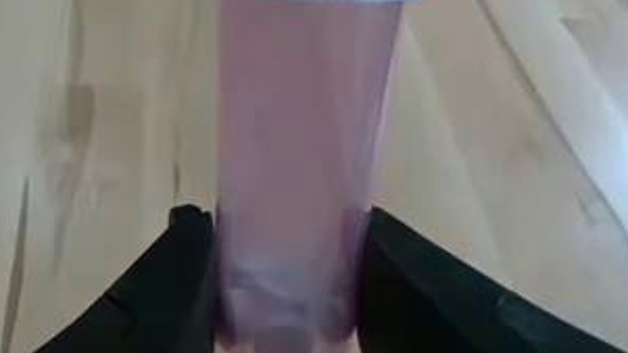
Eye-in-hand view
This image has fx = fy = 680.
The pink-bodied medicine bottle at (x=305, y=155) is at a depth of 3.2 inches.
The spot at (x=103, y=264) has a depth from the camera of 8.9 inches.
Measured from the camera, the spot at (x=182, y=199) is 9.9 inches away.
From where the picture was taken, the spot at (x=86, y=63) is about 11.2 inches away.
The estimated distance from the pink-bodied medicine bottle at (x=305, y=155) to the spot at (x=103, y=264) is 6.5 inches.
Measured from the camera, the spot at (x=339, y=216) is 3.5 inches away.
